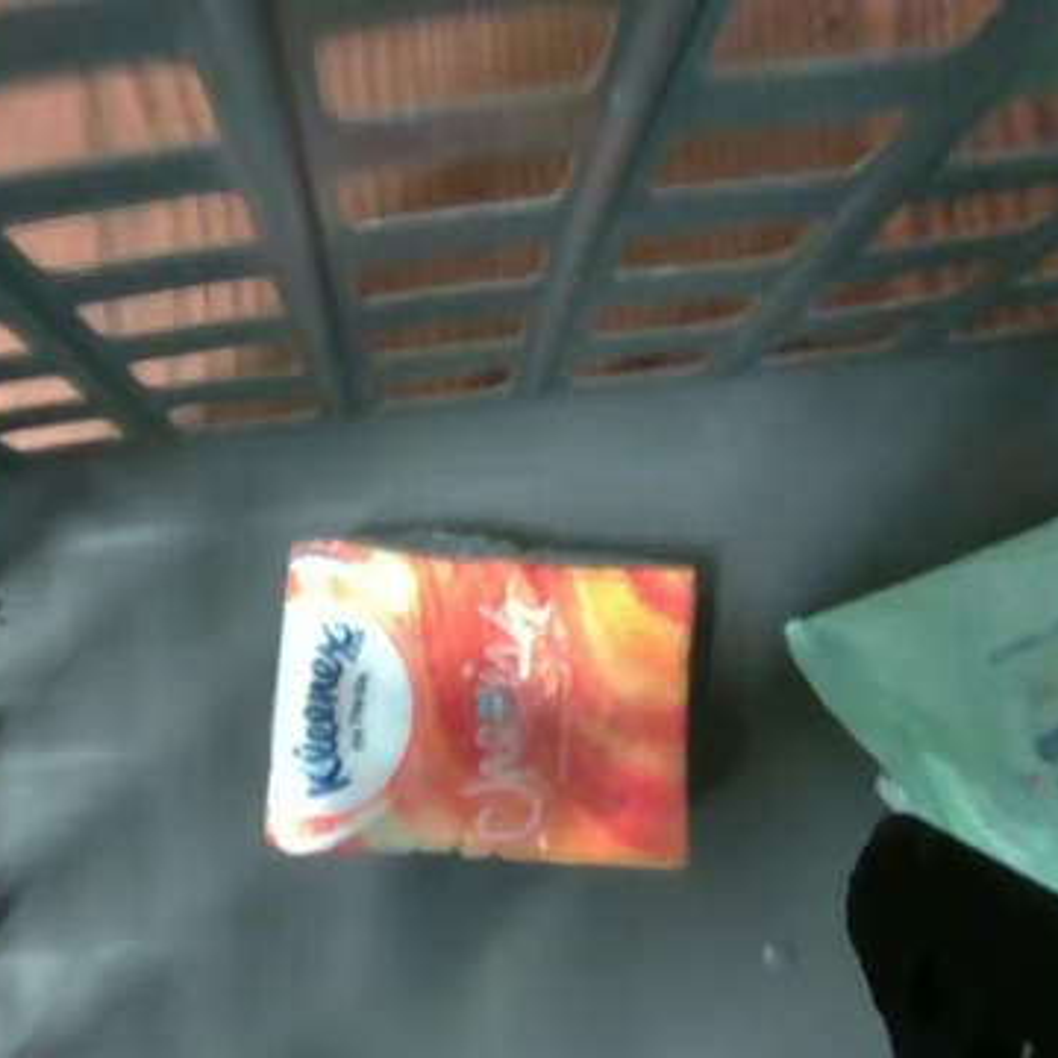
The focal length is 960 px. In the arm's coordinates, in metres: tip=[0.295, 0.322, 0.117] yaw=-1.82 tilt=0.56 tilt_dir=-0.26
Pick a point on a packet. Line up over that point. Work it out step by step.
Packet: at (480, 689)
Going straight down, the gripper lands at: (383, 769)
Error right in the image ≈ 0.016 m
Error up in the image ≈ 0.013 m
Image right, in the arm's axes = (cos(yaw), sin(yaw)) = (cos(-1.82), sin(-1.82)) = (-0.247, -0.969)
Image up, in the arm's axes = (-sin(yaw), cos(yaw)) = (0.969, -0.247)
Move = error right · image right + error up · image up = 0.016 · (-0.247, -0.969) + 0.013 · (0.969, -0.247) = (0.009, -0.019) m
Target = tip + move = (0.295, 0.322) + (0.009, -0.019) = (0.304, 0.303) m
Distance to move = √(0.009² + (-0.019)²) = 0.021 m
Lined up before moving (within 0.02 m)? 0.021 ≥ 0.02, so no
